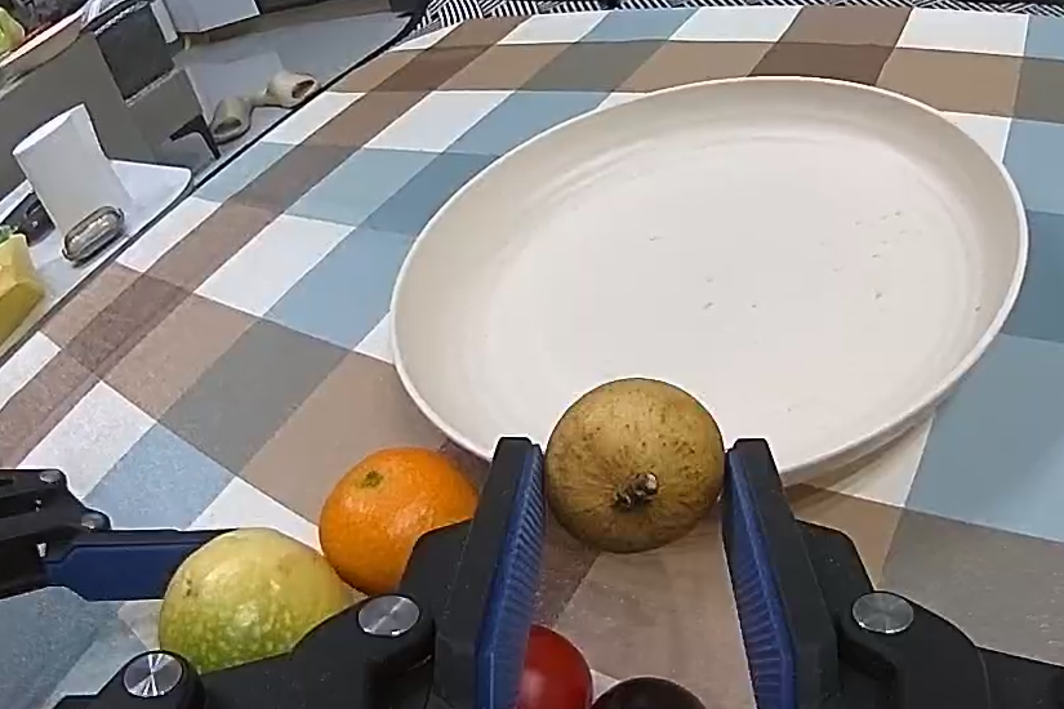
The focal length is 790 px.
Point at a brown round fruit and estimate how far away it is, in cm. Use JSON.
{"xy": [632, 466], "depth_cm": 11.2}
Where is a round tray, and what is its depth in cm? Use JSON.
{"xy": [797, 250], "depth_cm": 25.7}
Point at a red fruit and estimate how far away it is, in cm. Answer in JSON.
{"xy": [553, 692], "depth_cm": 13.8}
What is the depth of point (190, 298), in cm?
34.2
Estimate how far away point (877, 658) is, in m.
0.073
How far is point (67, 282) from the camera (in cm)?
61.3
